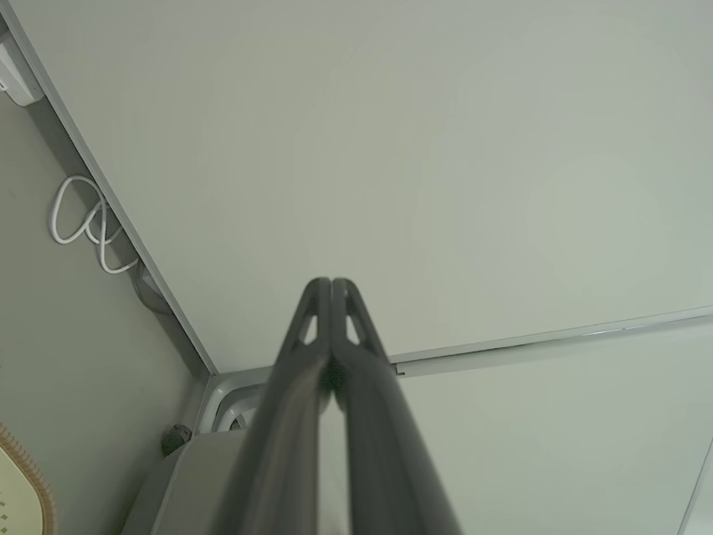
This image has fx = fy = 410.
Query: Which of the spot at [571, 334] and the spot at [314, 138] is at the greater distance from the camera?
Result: The spot at [571, 334], I'd say.
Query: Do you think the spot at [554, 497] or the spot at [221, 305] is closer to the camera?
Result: The spot at [221, 305] is nearer.
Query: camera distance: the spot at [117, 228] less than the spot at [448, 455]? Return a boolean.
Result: True
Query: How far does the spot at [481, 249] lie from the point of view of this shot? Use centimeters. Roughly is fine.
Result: Approximately 75 cm.
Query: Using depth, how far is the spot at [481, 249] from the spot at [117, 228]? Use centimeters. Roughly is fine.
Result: 70 cm
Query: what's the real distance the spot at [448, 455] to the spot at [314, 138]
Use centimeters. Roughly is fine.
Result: The distance is about 86 cm.
